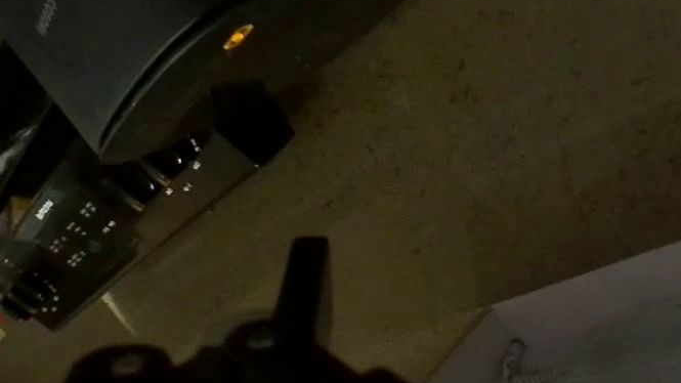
Operator: need distance the surface at 302,226 to the surface at 357,28
(Unit: mm)
Robot: roughly 341 millimeters
Operator: Estimate the camera's range to the surface at 140,246. (Unit: mm)
Robot: 916 millimeters, roughly.
Operator: How much distance lies between the surface at 454,71 and the surface at 55,169, point to point? (Unit: mm)
Robot: roughly 495 millimeters
Operator: Work out how far the surface at 55,169 is from the camera's viewpoint. (Unit: mm)
Robot: Around 888 millimeters.
Operator: Estimate how far the surface at 138,111 lies from the surface at 603,284 in the physical scene. (Unit: mm)
Robot: They're about 419 millimeters apart.
Operator: camera to the surface at 302,226 distance pls
(Unit: mm)
Robot: It's 891 millimeters away.
